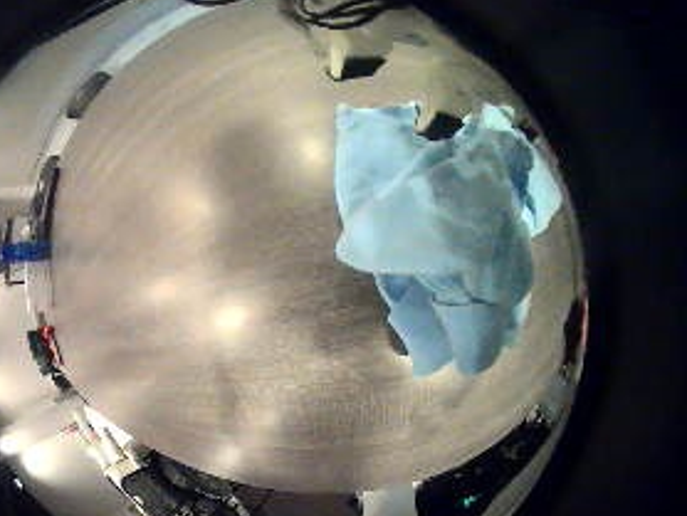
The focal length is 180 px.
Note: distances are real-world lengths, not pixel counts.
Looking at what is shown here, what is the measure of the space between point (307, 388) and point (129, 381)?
0.931 ft

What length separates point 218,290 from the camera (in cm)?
12.6

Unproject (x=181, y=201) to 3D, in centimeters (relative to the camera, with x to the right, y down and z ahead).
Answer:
(-14.3, -6.5, 12.9)

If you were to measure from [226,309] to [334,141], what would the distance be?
6.44 inches

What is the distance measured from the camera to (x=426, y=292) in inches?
4.71

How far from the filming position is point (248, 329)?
0.126 metres

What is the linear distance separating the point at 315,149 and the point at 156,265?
0.187 m

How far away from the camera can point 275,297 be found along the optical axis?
0.426ft

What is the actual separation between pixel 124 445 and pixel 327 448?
155.8cm

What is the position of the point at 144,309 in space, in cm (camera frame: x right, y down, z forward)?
(-21.2, 4.9, 11.6)

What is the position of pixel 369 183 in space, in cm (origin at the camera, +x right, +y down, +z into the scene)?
(1.9, -4.7, 12.4)

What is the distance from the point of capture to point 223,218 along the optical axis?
0.131 metres

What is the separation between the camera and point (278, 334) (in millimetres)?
128

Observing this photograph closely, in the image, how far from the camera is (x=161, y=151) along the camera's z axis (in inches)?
5.23

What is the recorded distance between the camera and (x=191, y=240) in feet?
0.418

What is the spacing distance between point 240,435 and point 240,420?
0.99 inches

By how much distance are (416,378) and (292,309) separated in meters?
0.116

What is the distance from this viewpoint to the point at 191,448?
10.3 cm
